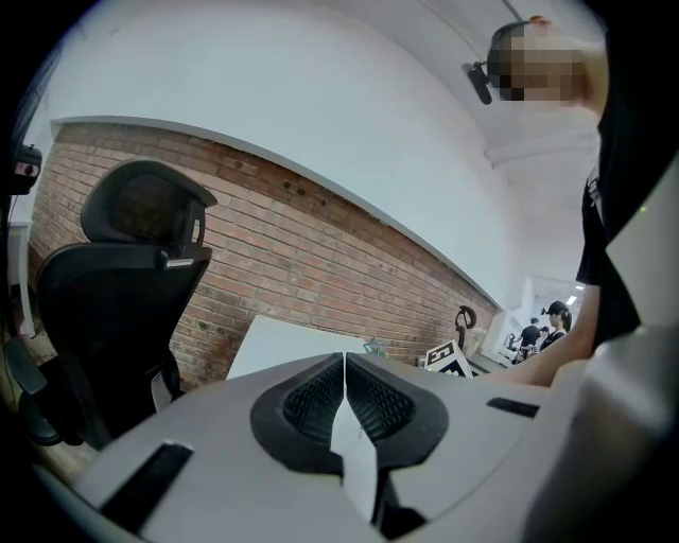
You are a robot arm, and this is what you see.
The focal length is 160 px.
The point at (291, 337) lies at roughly 64.3 centimetres from the camera.
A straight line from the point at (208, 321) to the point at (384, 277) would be 99.1 centimetres long.
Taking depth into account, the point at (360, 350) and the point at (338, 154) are 93.6 centimetres apart.
